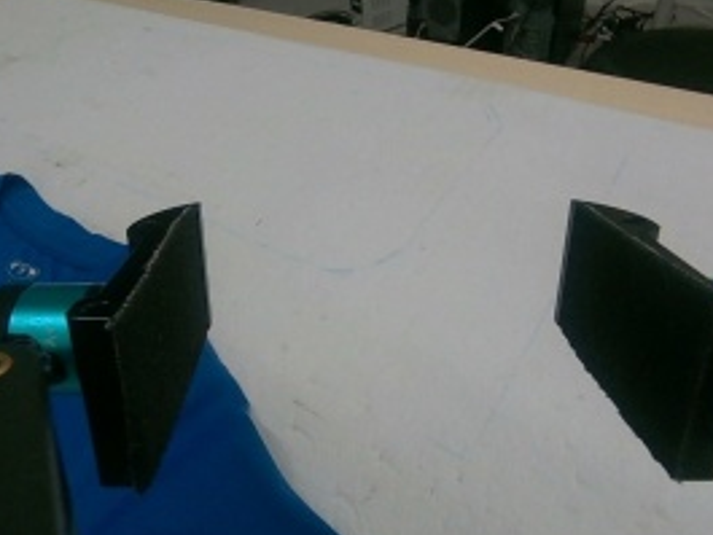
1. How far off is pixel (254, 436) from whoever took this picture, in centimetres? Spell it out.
twenty-one centimetres
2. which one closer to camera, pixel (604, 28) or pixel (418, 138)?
pixel (418, 138)
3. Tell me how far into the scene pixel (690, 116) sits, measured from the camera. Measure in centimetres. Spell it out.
thirty-five centimetres
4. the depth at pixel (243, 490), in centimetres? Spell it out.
nineteen centimetres
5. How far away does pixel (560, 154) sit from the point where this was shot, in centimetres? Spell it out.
thirty-three centimetres
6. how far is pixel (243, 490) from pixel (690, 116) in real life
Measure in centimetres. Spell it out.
thirty-two centimetres
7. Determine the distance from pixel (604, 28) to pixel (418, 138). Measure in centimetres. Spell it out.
one hundred eighty-one centimetres
